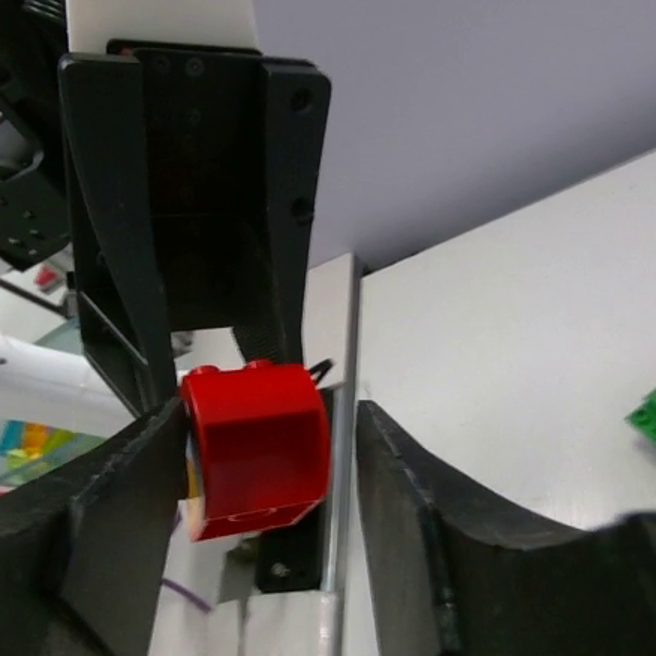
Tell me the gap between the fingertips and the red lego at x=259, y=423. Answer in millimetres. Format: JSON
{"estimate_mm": 8}

